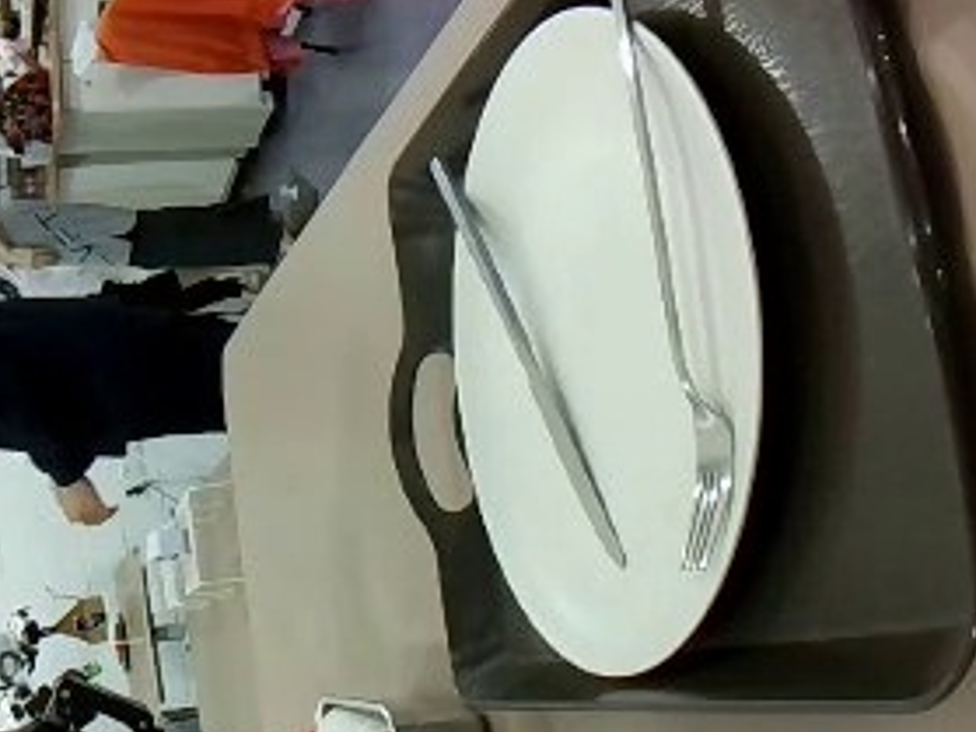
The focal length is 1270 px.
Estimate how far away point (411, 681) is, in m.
0.82
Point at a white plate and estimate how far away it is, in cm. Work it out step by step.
Pixel: (554, 187)
Edges: (608, 19), (608, 674)
Apparent size = 674 − 19 = 655 px
Physical size ≈ 25.1 cm
Depth = focal length × physical size ÷ apparent size = 1270 × 25.1 ÷ 655 = 48.7 cm
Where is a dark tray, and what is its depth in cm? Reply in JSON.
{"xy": [865, 113], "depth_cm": 33.9}
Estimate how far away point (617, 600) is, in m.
0.49
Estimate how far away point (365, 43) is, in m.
3.36
